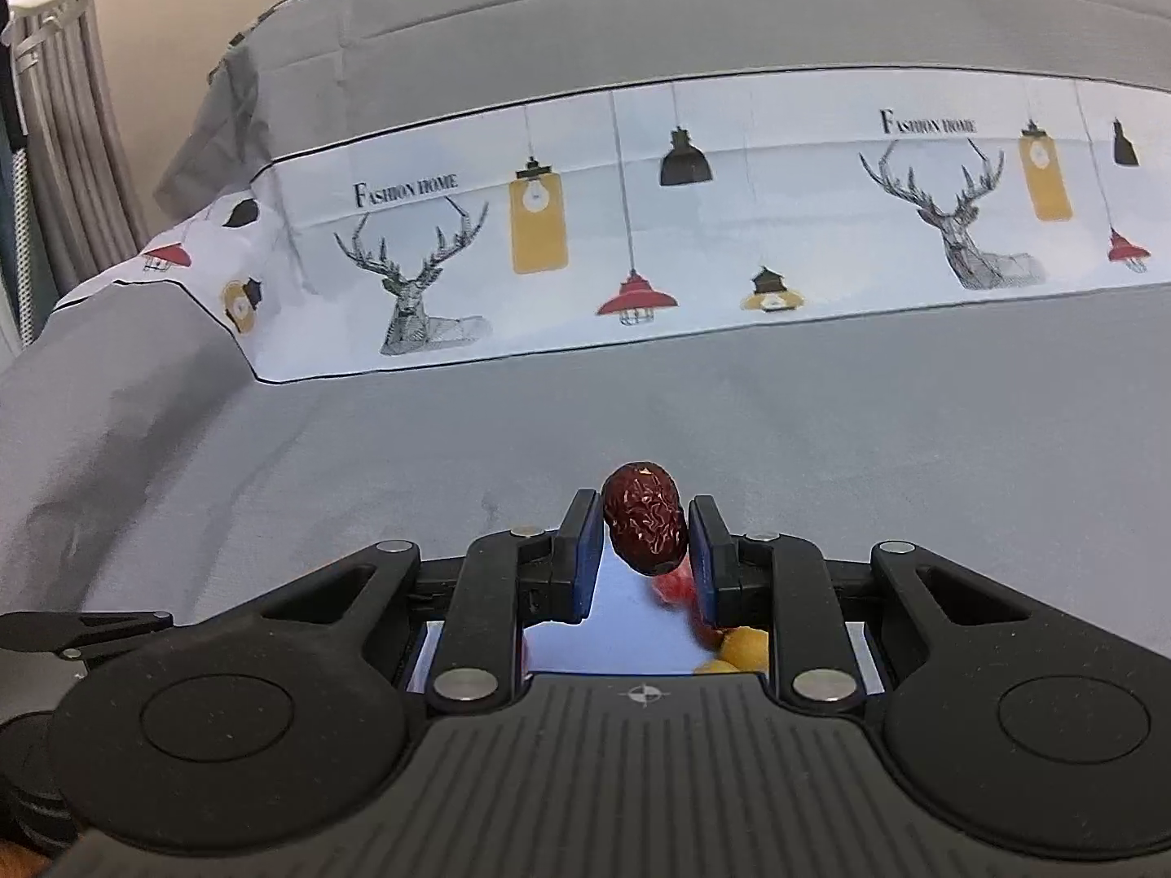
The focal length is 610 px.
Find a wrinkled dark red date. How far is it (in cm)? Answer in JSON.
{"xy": [640, 497], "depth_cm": 13.7}
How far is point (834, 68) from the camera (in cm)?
61.7
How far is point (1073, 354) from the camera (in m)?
0.46
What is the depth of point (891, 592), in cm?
8.0
